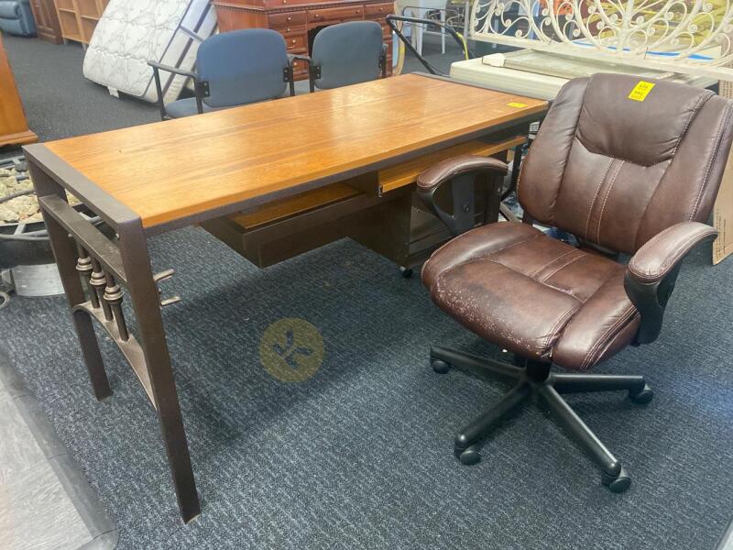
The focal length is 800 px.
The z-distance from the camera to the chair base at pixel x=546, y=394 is eight feet.
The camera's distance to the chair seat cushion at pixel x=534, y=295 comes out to seven feet.
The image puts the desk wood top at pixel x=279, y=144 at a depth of seven feet.
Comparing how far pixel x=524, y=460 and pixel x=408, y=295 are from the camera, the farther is pixel x=408, y=295.
